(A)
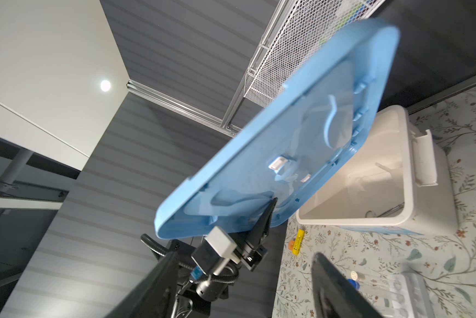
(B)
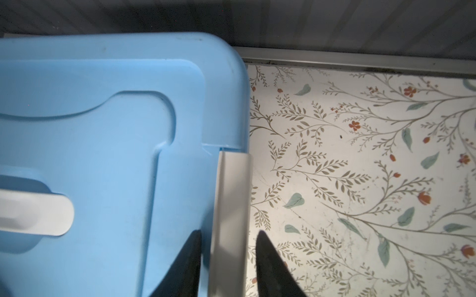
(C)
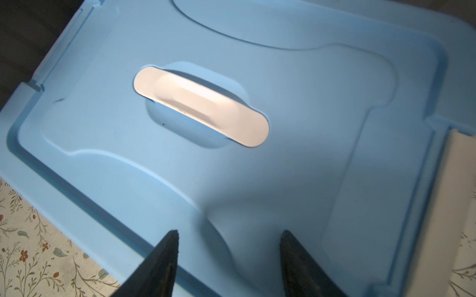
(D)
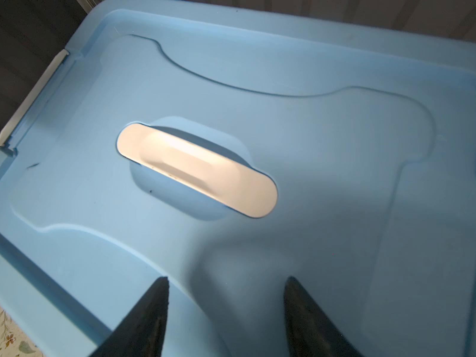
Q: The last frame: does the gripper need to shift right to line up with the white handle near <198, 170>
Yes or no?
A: no
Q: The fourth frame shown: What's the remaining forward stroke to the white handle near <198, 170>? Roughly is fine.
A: 5cm
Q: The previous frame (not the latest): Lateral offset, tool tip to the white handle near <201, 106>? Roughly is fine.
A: left by 2cm
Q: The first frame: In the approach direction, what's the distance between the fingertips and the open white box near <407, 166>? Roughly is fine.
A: 22cm
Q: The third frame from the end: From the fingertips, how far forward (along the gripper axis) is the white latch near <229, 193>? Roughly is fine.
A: 1cm
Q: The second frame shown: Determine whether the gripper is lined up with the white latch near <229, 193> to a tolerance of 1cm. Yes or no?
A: no
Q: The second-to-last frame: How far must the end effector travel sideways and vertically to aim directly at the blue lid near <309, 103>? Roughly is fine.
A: right by 5cm, up by 6cm
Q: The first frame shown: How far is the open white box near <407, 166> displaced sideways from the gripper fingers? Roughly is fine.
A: right by 29cm
